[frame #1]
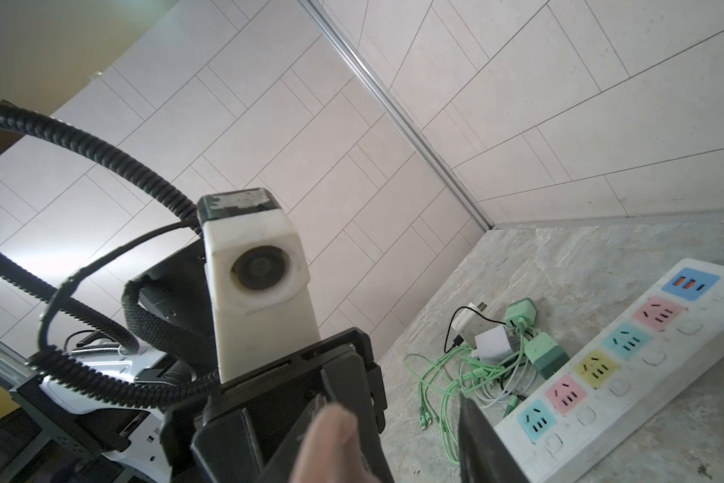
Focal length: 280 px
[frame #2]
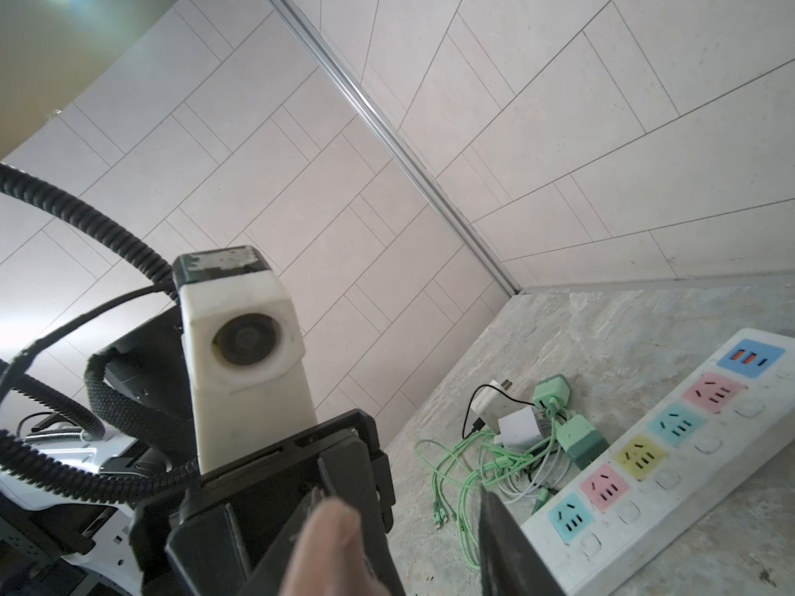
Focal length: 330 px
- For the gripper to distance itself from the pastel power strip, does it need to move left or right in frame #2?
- Left
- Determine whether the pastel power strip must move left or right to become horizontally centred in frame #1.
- Left
